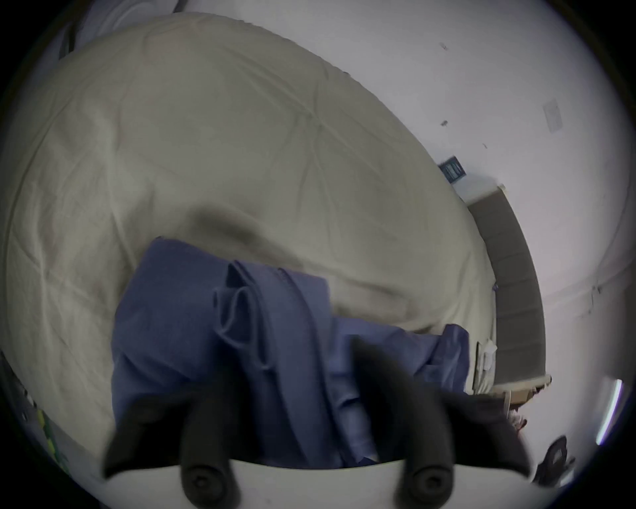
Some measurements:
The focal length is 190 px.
more distant: the point at x=196, y=329 or the point at x=349, y=251	The point at x=349, y=251
distance from camera to the point at x=429, y=198	41.5cm
depth order the point at x=455, y=197 vs the point at x=173, y=185 - farther	The point at x=455, y=197
far object the point at x=473, y=261 vs the point at x=473, y=317	The point at x=473, y=261
the point at x=455, y=197 to the point at x=429, y=198 straight line	55.8cm
